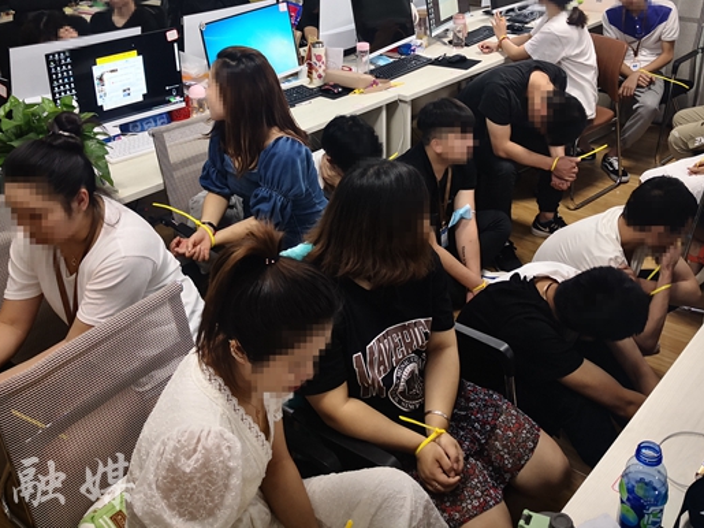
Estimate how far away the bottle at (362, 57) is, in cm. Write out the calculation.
Endpoints: (362, 41), (362, 73)
True span ≈ 16.0 cm
Apparent span = 73 - 41 = 32 px
Focal length ≈ 760 px
Distance from the camera = focal length * true span / apparent span = 760 * 16.0 / 32 = 380.0 cm
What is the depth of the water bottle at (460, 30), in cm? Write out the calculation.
Endpoints: (460, 13), (459, 47)
True span ≈ 18.6 cm
Apparent span = sqrt((460 - 459)^2 + (47 - 13)^2) = 34 px
Distance from the camera = focal length * true span / apparent span = 760 * 18.6 / 34 = 415.8 cm
